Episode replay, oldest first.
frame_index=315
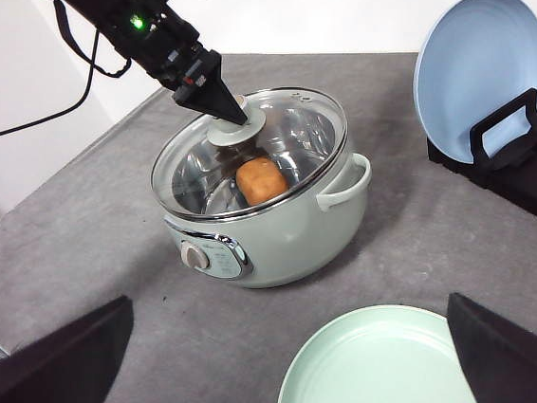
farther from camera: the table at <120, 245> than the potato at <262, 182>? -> Yes.
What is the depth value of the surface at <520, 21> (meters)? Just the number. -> 0.513
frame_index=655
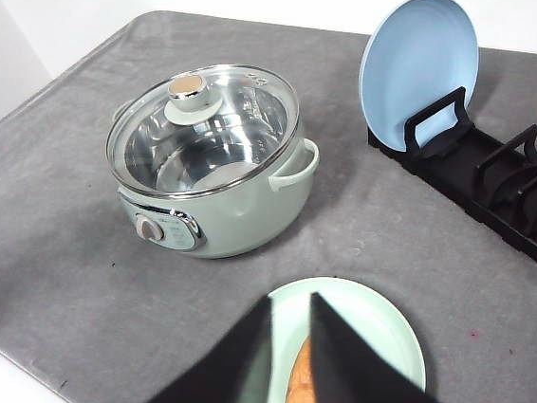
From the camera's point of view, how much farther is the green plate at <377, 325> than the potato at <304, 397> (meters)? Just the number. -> 0.074
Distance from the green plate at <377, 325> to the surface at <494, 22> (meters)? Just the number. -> 0.575
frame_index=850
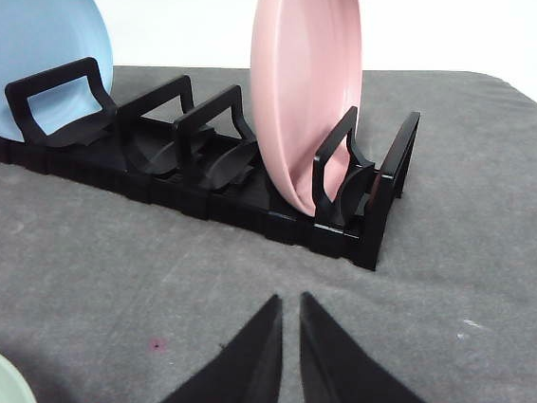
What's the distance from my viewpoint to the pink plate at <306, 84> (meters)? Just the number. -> 0.351
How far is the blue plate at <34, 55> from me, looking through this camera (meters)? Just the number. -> 0.442
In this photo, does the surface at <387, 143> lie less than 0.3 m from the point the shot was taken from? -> No.
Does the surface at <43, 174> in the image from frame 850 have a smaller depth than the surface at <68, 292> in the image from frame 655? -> Yes.
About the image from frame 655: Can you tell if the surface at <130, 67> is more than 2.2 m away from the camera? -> No.
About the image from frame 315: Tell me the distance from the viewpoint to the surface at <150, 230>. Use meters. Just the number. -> 0.679
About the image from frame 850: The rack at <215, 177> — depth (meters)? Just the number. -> 0.367
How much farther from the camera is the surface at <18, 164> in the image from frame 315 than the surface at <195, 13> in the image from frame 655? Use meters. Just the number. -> 0.406
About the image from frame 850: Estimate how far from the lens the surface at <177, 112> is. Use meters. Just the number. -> 0.531
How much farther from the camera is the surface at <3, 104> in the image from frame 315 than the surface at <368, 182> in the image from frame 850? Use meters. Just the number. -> 1.001
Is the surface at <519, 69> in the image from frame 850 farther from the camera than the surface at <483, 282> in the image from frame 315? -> Yes.
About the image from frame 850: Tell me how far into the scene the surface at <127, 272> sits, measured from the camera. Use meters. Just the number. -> 0.299
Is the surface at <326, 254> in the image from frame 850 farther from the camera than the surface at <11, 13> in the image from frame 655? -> No.
